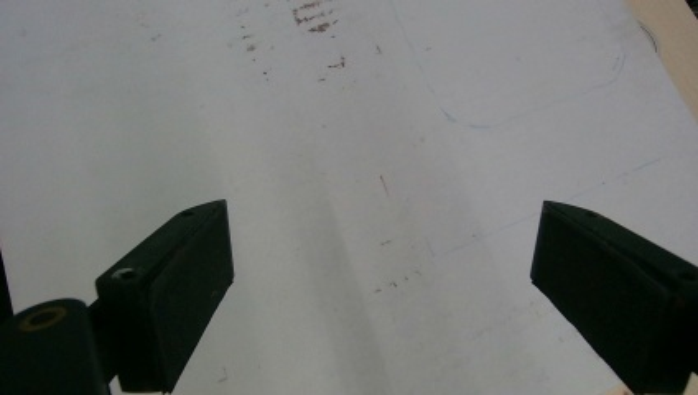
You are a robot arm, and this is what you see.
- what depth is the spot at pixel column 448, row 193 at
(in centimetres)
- 25.2 centimetres
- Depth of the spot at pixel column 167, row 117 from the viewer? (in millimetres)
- 243 millimetres
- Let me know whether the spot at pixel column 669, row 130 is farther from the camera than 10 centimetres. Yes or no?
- yes
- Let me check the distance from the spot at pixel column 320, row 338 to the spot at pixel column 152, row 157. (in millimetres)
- 161 millimetres
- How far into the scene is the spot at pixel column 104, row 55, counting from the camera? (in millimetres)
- 249 millimetres
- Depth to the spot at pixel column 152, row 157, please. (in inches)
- 9.3 inches
